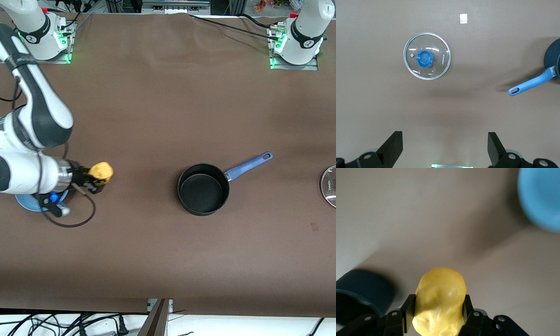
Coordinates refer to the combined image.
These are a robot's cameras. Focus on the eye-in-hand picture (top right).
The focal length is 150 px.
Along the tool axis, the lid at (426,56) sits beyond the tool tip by 0.328 m.
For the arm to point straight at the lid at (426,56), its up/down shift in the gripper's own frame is 0.113 m up.
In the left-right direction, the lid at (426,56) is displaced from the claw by 0.084 m left.
